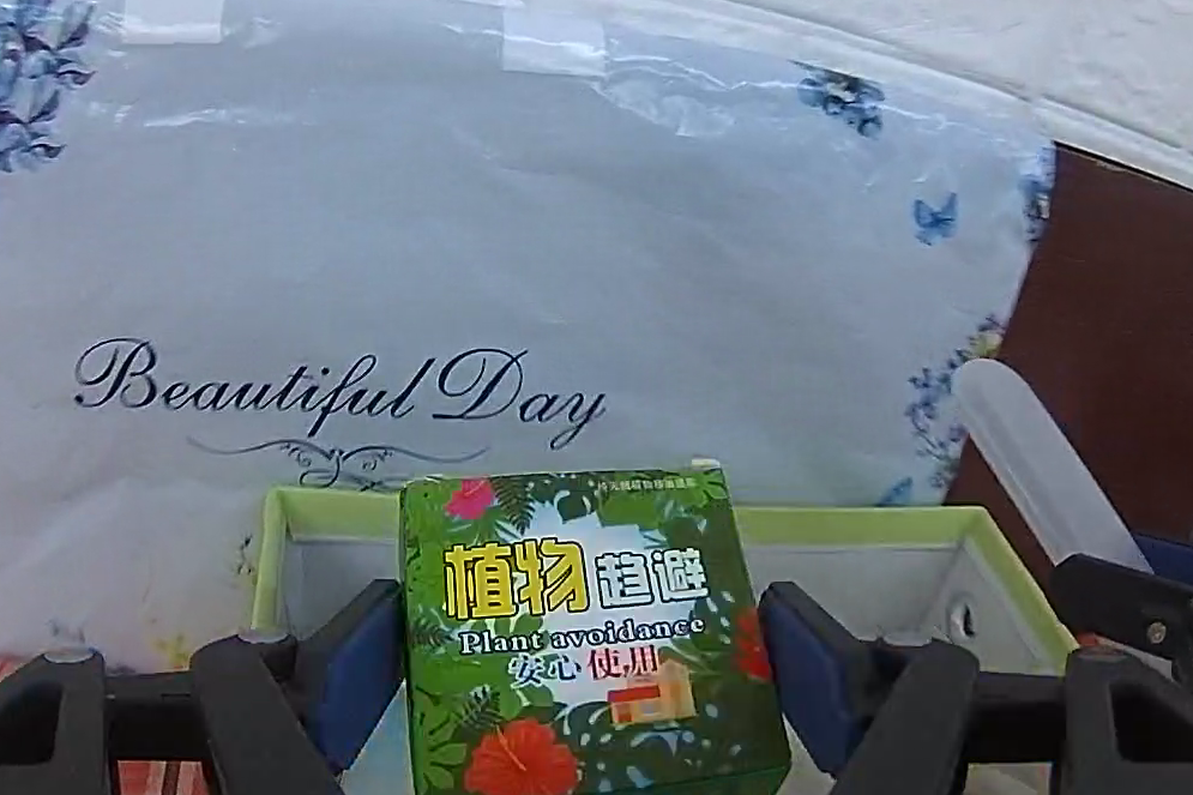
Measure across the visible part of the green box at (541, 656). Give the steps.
Real size ≈ 5.6 cm
Edge pixels: (402, 670), (762, 634)
Apparent size = sqrt((762 - 402)^2 + (670 - 634)^2) = 362 px
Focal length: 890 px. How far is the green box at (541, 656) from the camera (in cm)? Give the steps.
Distance = focal length * real size / apparent size = 890 * 5.6 / 362 = 13.8 cm
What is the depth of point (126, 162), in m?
0.222
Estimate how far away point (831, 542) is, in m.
0.331
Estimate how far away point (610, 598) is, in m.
0.137
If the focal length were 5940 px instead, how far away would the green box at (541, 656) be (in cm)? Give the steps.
Distance = focal length * real size / apparent size = 5940 * 5.6 / 362 = 91.9 cm
